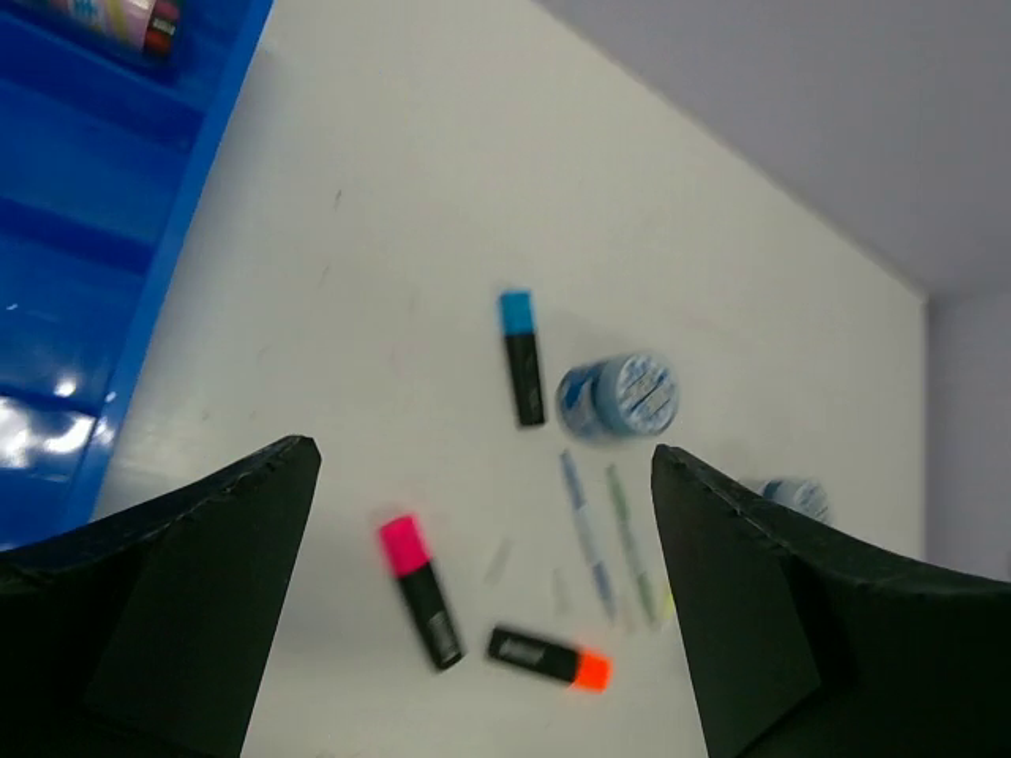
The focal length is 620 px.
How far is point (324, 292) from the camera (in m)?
0.412
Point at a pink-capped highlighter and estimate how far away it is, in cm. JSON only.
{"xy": [402, 540], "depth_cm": 40.1}
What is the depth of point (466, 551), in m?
0.441
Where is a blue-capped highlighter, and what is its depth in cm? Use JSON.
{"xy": [514, 303], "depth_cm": 47.4}
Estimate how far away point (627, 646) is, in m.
0.505
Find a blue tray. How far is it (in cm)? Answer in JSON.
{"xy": [111, 141], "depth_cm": 35.2}
